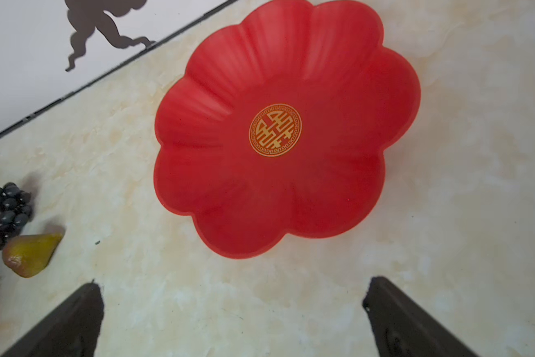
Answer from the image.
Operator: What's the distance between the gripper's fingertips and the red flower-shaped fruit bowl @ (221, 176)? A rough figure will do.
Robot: 21 cm away.
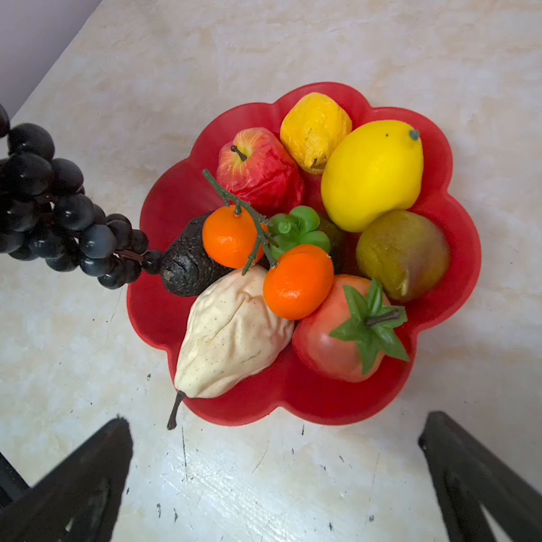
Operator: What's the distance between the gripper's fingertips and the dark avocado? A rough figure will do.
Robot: 14 cm away.
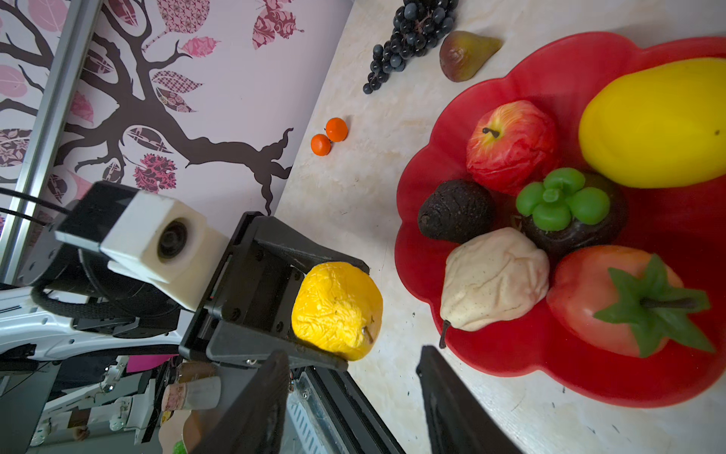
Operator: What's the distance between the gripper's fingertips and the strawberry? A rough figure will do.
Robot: 15 cm away.
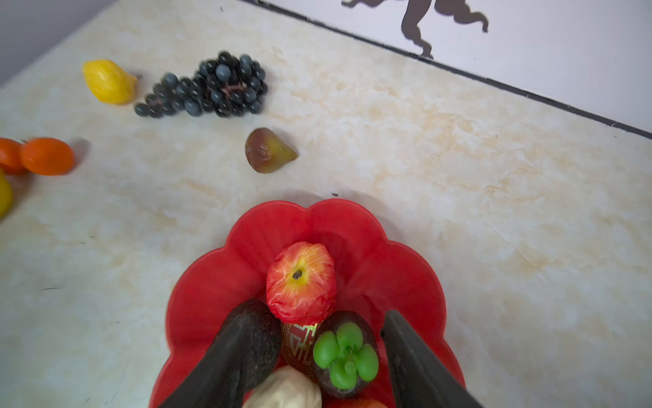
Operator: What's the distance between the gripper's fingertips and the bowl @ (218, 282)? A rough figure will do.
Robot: 16 cm away.
